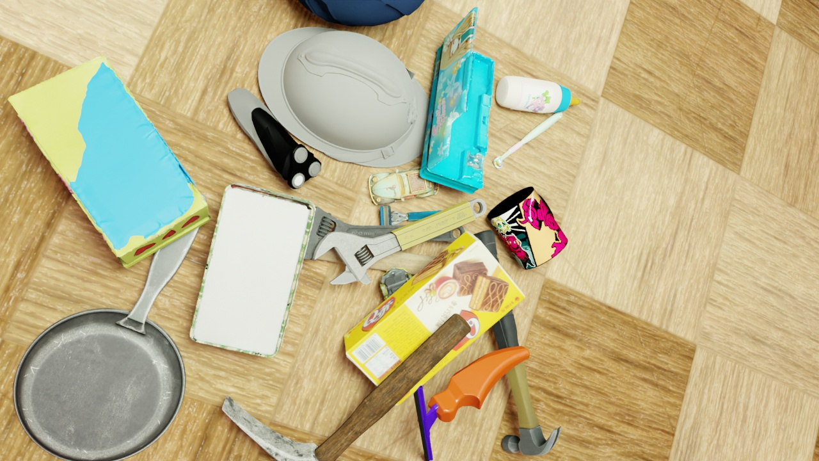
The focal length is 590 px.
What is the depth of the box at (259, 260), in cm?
74.1
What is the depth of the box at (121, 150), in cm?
69.8
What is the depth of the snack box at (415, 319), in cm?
79.9
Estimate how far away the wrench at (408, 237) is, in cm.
82.2
